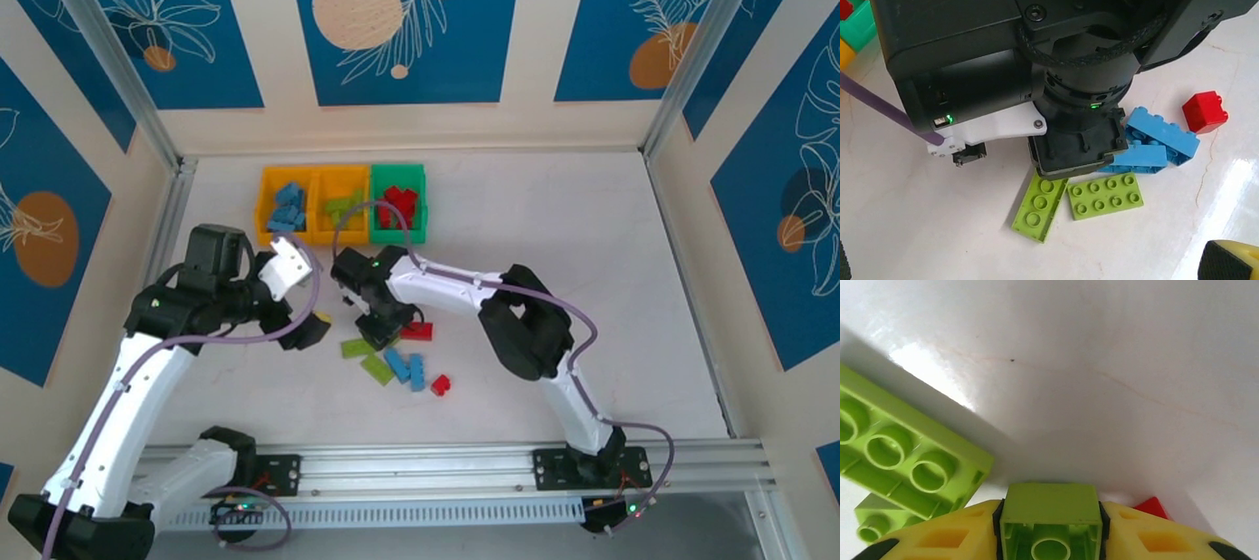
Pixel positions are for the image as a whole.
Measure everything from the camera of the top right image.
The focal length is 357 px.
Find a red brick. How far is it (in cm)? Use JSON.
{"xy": [1204, 110], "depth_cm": 32.2}
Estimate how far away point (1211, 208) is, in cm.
32.3
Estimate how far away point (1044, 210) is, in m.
0.319
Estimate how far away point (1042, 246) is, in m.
0.316
